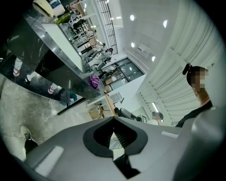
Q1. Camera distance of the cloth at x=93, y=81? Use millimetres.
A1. 454 millimetres.

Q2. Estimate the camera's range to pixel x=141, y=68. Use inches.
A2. 194.0 inches.

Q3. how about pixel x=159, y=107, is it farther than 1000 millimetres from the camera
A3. Yes.

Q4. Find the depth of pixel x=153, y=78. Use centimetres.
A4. 206.5 centimetres.

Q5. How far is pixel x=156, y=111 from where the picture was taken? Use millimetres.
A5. 2143 millimetres.

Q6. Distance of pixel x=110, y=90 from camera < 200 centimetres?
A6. No.

